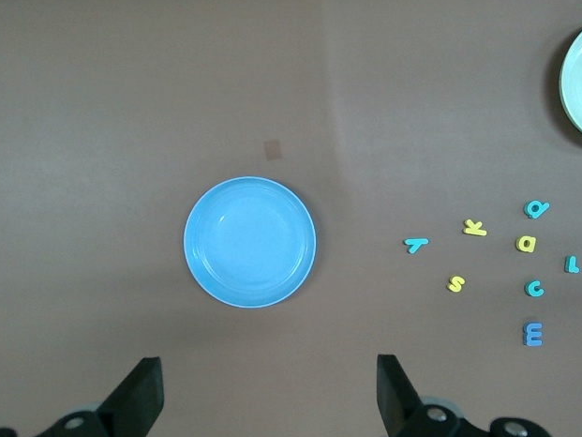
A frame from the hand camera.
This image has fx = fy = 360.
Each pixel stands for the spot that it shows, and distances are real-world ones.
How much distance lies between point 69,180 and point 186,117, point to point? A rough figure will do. 21 cm
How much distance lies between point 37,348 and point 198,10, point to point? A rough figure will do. 59 cm
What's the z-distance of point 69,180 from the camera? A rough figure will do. 57 cm
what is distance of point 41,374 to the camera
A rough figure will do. 59 cm
